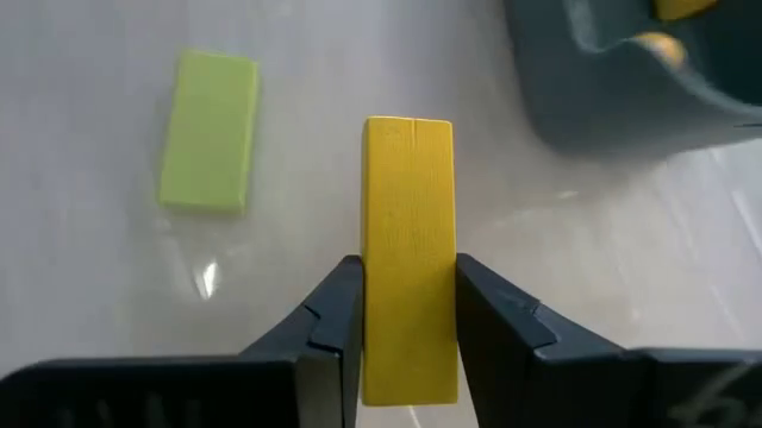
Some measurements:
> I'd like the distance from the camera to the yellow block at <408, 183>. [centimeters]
10.4 centimeters
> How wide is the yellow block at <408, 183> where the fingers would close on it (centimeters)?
2.3 centimeters
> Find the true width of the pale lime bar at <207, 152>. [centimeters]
3.0 centimeters
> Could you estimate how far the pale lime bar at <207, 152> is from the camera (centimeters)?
14.7 centimeters
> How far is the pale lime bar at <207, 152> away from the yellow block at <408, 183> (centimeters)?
8.6 centimeters
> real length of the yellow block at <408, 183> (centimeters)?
7.4 centimeters
